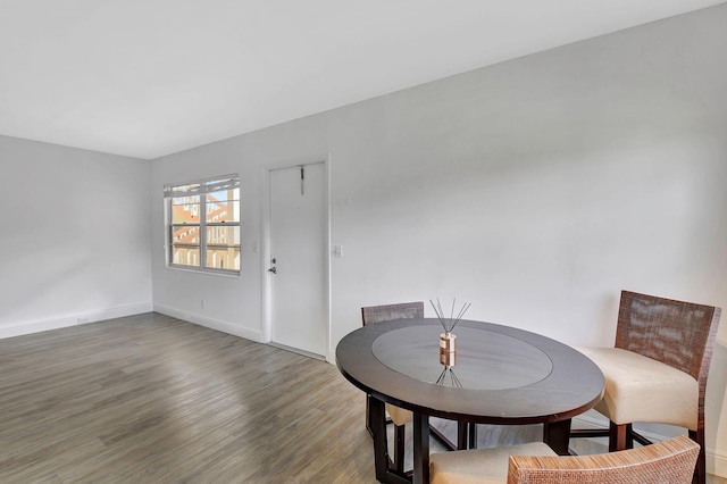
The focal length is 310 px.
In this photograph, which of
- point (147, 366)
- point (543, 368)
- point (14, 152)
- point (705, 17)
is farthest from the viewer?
point (14, 152)

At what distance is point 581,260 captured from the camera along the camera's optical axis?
203cm

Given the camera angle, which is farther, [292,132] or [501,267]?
[292,132]

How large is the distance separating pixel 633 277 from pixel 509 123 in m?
1.27

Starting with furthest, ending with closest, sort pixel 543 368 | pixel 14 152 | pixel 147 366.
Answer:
pixel 14 152
pixel 147 366
pixel 543 368

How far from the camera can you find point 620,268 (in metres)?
1.94

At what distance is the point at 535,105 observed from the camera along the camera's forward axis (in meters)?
2.15

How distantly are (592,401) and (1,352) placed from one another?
5386 millimetres

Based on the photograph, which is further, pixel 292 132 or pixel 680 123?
pixel 292 132

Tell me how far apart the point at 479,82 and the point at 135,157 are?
5247mm

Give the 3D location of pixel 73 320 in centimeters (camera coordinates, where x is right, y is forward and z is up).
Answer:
(-411, 444, -112)

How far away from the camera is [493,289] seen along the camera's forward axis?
2.31 metres

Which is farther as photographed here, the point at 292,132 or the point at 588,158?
the point at 292,132

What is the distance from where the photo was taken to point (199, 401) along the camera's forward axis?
2.47 metres

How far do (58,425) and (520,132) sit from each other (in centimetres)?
380

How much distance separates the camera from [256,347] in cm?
365

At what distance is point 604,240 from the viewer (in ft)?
6.46

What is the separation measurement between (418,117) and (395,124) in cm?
21

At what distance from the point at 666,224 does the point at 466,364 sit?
1.53 metres

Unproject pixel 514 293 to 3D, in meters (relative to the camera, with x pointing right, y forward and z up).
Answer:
(1.08, 2.24, -0.37)

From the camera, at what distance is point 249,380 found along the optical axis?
2.82 metres

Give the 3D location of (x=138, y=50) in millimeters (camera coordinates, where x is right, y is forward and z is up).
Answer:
(-1489, 2070, 1264)

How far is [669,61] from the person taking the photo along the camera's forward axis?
180 cm
